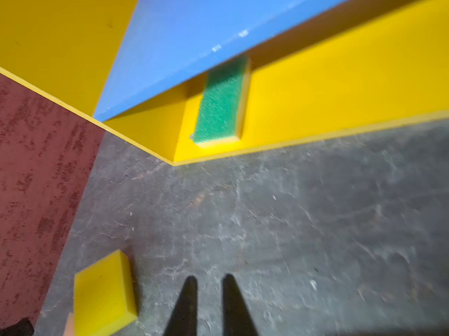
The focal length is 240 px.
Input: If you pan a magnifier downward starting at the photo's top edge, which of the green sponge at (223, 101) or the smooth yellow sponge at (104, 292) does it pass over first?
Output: the green sponge
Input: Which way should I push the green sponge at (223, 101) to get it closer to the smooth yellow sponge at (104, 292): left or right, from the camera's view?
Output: left
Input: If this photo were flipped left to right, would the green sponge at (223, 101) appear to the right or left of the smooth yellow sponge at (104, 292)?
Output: left
